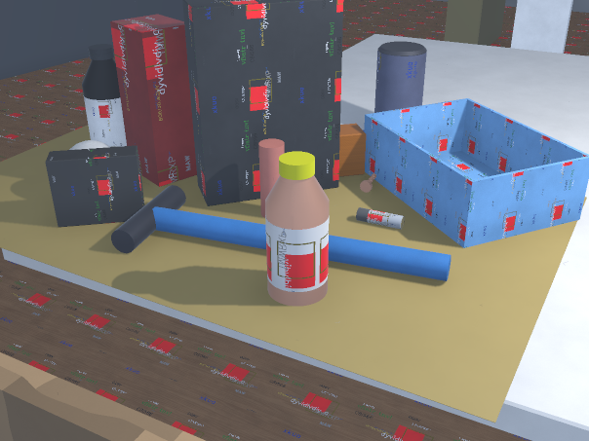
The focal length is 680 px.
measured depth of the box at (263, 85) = 72.3 centimeters.
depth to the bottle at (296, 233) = 56.0 centimeters.
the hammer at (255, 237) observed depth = 66.9 centimeters.
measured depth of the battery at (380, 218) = 71.7 centimeters.
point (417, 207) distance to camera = 74.9 centimeters.
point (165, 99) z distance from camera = 77.7 centimeters.
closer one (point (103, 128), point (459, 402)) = Point (459, 402).
